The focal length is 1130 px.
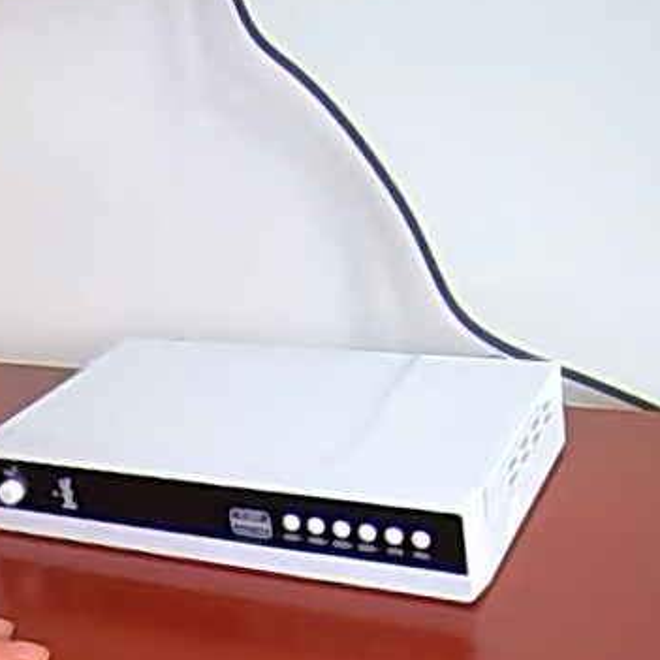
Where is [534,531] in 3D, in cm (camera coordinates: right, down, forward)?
(8.0, 7.8, 44.5)

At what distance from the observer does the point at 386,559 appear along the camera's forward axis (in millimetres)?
396

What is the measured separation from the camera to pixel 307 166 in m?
0.621

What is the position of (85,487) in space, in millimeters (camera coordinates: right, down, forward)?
(-97, 62, 447)

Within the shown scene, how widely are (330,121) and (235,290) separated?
17.3 centimetres

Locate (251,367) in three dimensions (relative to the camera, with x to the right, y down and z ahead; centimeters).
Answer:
(-4.0, 1.9, 57.5)

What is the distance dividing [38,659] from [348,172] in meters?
0.315

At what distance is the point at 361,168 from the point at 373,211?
26mm

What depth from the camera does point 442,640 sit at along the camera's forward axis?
15.82 inches

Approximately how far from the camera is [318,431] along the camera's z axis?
22.30 inches

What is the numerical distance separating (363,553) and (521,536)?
0.069 metres

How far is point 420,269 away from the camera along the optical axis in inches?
23.64

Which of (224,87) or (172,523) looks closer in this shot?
(172,523)

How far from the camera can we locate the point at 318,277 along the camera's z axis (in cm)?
66.1

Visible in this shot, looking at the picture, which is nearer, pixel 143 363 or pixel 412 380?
pixel 412 380

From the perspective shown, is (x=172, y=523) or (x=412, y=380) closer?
(x=172, y=523)

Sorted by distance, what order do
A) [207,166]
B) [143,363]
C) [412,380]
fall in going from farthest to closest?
[207,166] > [143,363] > [412,380]

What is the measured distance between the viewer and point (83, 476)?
17.50 inches

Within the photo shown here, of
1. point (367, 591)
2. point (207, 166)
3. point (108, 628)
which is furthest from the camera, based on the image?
point (207, 166)

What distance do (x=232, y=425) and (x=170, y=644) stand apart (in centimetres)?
16.8

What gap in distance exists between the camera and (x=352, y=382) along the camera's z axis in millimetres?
543

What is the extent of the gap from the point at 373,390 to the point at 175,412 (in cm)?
13.3

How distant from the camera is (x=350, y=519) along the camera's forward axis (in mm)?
396
